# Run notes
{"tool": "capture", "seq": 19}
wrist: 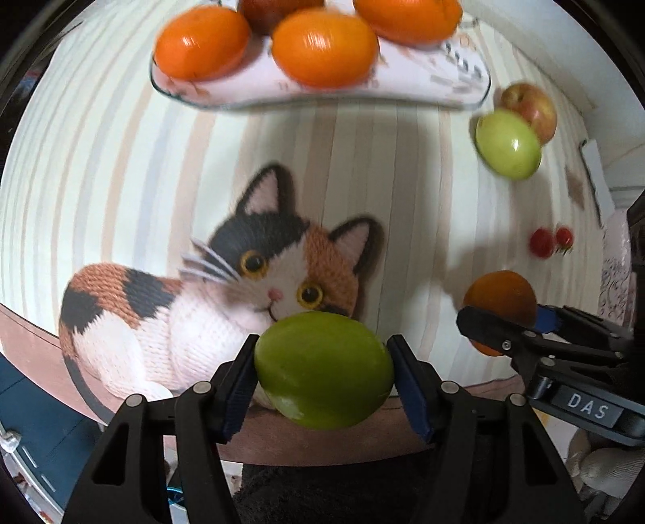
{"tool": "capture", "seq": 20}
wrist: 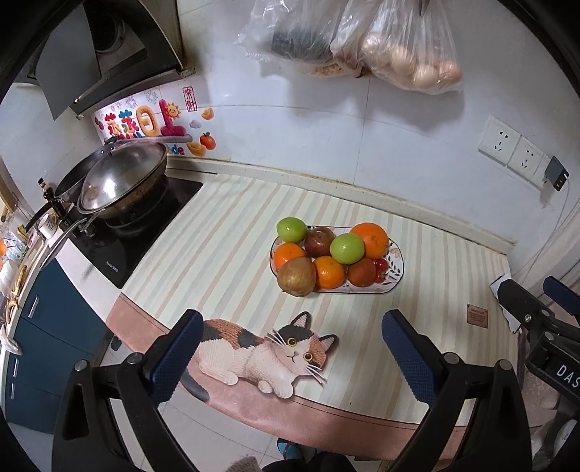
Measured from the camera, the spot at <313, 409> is 0.29 metres away.
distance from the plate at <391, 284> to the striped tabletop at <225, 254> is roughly 0.36 metres
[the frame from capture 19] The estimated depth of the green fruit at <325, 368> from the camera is 0.09 metres.
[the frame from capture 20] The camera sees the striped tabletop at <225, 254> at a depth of 0.48 metres.
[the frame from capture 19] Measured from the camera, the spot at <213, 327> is 0.14 metres away.
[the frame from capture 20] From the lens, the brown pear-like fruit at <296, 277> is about 0.34 metres away.
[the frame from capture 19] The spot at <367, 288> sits 0.16 metres from the camera.
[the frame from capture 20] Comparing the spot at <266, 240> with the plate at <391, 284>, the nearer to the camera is the plate at <391, 284>.
